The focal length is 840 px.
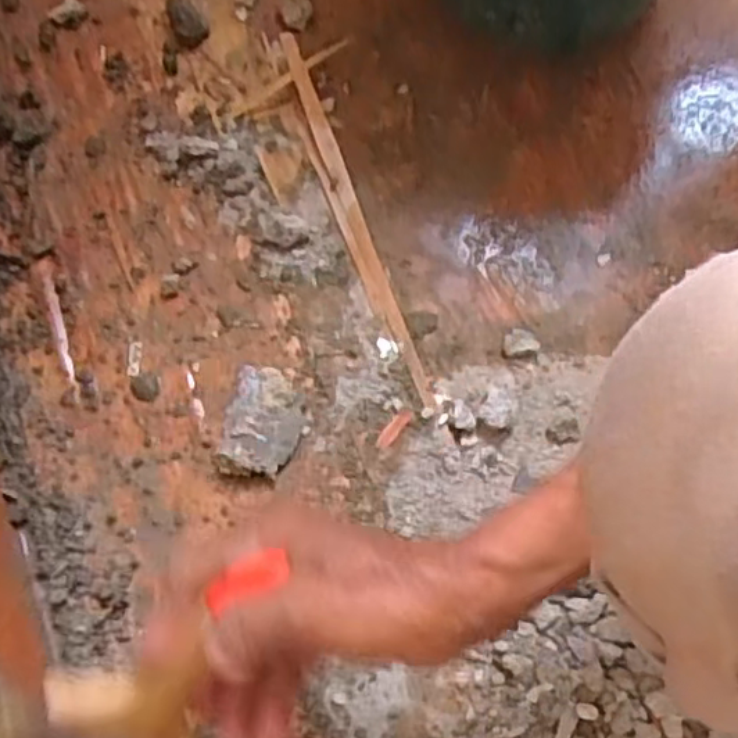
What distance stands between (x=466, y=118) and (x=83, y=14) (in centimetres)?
26.6

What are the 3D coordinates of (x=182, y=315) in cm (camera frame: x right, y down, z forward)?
(-11.3, -3.0, 54.3)

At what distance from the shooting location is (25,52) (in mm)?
609

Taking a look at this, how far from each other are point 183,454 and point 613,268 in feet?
0.956

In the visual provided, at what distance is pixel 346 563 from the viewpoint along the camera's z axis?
1.077 ft

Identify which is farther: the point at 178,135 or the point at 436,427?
the point at 178,135

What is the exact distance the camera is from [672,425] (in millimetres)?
180

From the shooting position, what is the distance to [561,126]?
563 millimetres

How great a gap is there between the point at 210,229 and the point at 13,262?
4.79 inches

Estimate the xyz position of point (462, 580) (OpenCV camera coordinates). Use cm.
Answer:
(3.7, 8.3, 31.9)

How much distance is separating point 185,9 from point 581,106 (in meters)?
0.270

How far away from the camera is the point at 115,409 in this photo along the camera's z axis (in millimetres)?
528

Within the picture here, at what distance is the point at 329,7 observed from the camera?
60.2 centimetres

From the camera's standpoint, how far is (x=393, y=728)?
455 millimetres

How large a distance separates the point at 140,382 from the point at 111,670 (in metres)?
0.171

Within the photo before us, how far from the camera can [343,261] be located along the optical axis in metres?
0.546

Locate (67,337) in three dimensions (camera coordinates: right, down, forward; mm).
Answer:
(-182, -16, 544)

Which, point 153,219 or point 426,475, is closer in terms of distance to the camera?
point 426,475

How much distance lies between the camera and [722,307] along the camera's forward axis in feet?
0.591

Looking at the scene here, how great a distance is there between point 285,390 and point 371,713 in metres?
0.194
